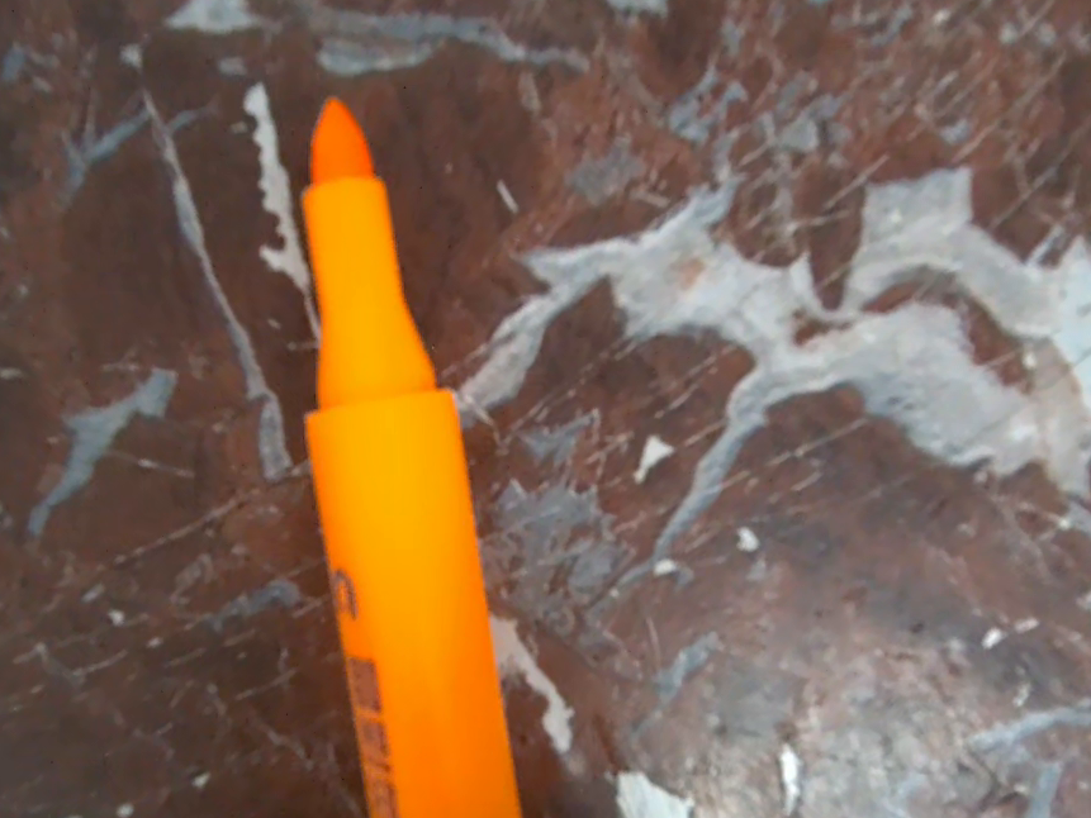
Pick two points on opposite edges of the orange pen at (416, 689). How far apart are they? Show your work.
Physical span ~ 1.5 cm
Opposite edges: (350, 700), (498, 676)
Span in the image = sqrt((498 - 350)**2 + (700 - 676)**2) = 150 px
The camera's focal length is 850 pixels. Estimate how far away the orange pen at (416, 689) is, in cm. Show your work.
Distance from the camera = focal length * physical span / span in the image = 850 * 1.5 / 150 = 8.5 cm
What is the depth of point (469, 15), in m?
0.088
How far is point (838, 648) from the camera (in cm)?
9.6
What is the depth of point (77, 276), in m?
0.090
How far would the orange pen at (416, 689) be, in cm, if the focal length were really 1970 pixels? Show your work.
Distance from the camera = focal length * physical span / span in the image = 1970 * 1.5 / 150 = 19.7 cm
